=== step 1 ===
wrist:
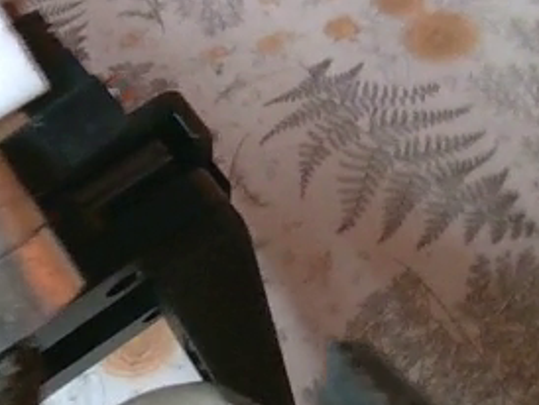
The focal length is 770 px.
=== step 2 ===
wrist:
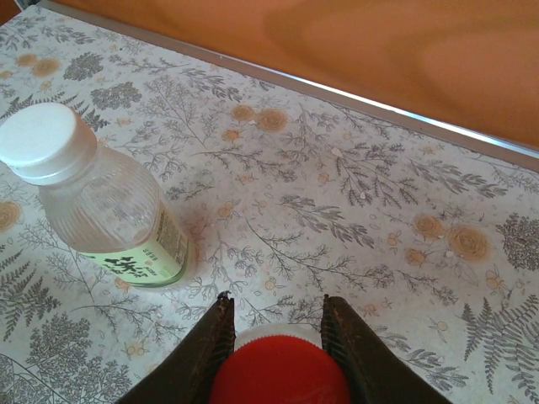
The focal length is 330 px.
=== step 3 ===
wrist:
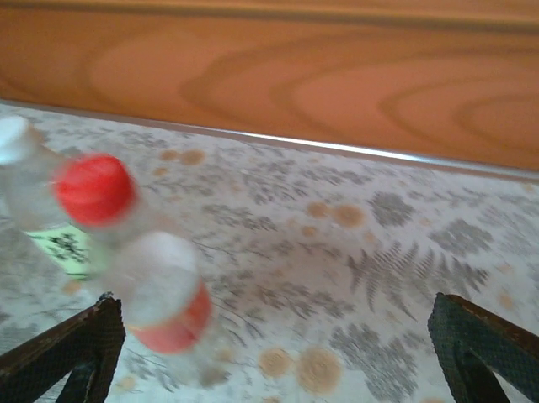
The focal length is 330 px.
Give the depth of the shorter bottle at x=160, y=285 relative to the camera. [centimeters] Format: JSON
{"result_cm": 17.1}

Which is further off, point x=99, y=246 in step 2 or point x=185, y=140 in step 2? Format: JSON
{"result": "point x=185, y=140 in step 2"}

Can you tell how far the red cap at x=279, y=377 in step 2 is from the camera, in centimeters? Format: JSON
{"result_cm": 6.9}

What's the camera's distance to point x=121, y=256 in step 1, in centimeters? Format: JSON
{"result_cm": 14.7}

